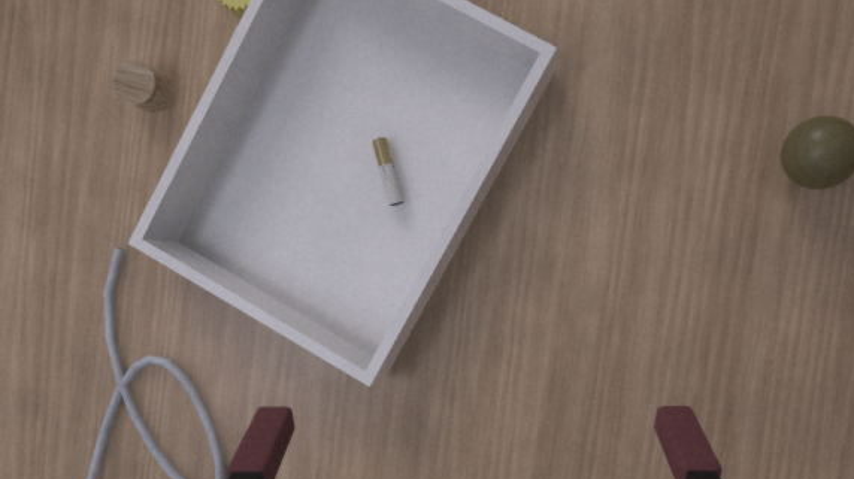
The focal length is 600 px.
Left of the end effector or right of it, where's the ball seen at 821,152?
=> The answer is right.
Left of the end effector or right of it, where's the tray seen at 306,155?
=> The answer is left.
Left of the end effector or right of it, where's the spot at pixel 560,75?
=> The answer is right.
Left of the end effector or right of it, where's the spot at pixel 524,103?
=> The answer is right.
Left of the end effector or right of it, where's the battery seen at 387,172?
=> The answer is left.
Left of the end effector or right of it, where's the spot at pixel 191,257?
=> The answer is left.
